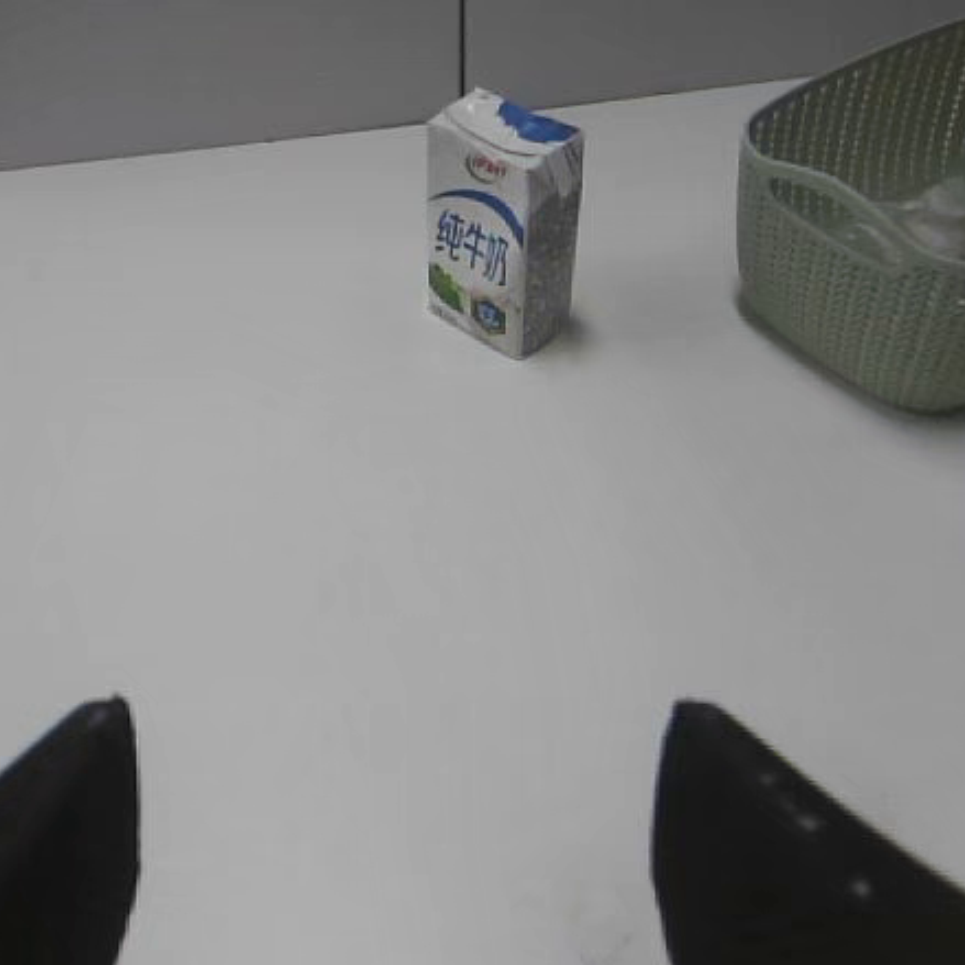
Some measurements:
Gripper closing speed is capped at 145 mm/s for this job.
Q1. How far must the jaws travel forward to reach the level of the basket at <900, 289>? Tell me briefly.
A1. About 0.320 meters, forward only.

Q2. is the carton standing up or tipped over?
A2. It's standing upright.

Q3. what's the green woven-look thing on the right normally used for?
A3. holding or storing small items

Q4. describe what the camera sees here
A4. A white and blue milk carton and a green plastic basket sit on a white surface, with two dark gripper fingers at the bottom edge.

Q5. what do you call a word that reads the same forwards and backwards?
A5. a palindrome

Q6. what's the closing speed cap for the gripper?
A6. 145 mm/s

